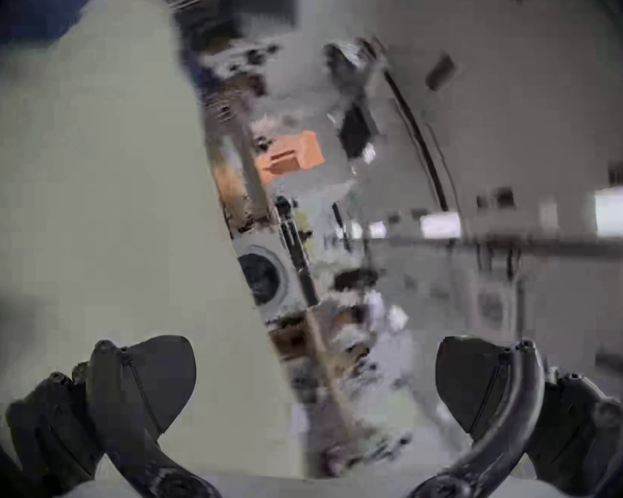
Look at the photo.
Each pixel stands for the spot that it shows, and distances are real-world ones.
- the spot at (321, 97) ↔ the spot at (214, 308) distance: 6.56 m.
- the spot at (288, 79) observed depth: 4.59 m.
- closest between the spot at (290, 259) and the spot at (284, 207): The spot at (290, 259).
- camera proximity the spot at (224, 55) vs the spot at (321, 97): The spot at (224, 55).
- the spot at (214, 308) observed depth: 0.51 m.
